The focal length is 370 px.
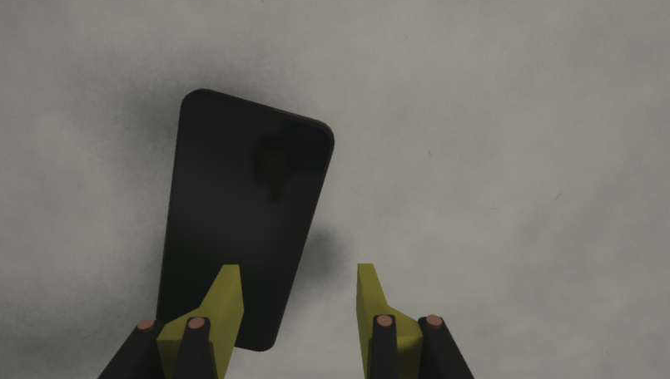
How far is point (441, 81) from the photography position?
170 millimetres

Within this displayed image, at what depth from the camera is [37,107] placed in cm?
17.6

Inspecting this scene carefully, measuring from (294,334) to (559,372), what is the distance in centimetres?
17.6

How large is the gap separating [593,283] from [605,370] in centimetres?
7.5

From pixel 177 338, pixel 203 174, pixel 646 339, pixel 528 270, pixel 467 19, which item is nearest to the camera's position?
pixel 177 338

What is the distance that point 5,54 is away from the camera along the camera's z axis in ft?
0.55

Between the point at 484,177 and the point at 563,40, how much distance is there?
69mm

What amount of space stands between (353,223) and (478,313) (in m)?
0.10

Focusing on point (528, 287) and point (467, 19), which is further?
point (528, 287)

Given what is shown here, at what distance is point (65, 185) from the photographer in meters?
0.19

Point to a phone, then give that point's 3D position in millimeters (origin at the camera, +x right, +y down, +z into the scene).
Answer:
(240,207), at (-48, 9, 189)

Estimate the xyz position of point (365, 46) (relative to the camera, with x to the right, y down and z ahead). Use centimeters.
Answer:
(1.4, -6.3, 16.4)

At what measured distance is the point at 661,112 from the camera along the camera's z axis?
17.6 centimetres

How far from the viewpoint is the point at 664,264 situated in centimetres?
21.1

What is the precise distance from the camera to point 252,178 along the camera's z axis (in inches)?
7.16

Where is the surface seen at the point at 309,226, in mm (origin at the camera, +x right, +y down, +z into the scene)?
(-14, 19, 194)

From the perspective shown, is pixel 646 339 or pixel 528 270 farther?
pixel 646 339

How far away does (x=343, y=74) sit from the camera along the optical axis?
16.9 cm
